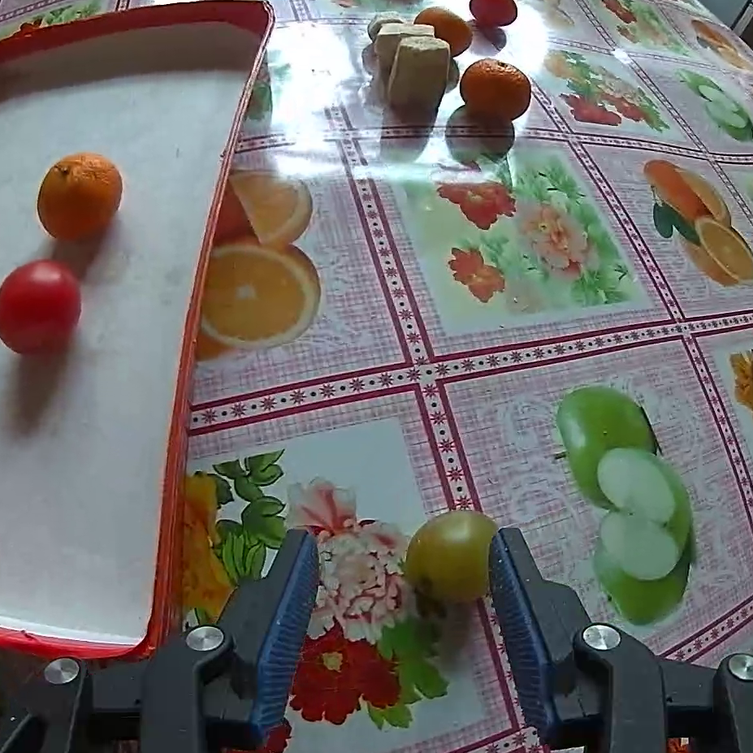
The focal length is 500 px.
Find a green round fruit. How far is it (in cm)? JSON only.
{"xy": [447, 560], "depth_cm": 12.8}
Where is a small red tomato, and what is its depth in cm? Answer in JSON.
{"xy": [36, 307], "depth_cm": 12.2}
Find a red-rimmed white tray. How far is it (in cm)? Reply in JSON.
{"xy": [22, 517], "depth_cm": 12.2}
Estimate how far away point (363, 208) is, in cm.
18.6
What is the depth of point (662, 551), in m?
0.159
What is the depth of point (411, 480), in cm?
15.2
